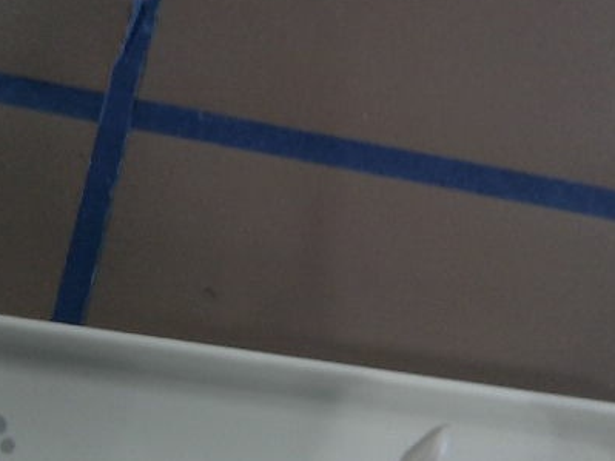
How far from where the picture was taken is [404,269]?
0.223 meters

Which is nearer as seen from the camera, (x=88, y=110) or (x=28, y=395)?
(x=28, y=395)

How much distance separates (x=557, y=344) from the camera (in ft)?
0.715

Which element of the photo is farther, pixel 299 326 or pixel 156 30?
pixel 156 30

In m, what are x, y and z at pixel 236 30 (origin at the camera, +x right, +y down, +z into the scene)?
(-0.023, -0.065, 0.239)

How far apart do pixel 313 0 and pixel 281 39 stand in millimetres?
17

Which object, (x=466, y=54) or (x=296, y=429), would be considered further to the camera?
(x=466, y=54)

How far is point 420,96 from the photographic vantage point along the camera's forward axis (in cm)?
23.5

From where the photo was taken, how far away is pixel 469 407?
210 mm

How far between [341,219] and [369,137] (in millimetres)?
29

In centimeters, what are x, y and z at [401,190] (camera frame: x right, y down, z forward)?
(3.0, -1.3, 22.8)

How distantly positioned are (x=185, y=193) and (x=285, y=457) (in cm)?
8.7

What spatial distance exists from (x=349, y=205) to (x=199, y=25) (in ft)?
0.254

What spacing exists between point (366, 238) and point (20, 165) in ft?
0.362

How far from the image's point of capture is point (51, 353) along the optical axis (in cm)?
21.3

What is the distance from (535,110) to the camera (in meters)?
0.234

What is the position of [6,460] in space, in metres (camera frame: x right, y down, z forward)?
(-0.087, 0.067, 0.208)

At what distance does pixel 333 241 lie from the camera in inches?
8.84

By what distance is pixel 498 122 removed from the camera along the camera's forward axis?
233 millimetres

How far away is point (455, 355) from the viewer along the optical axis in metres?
0.217
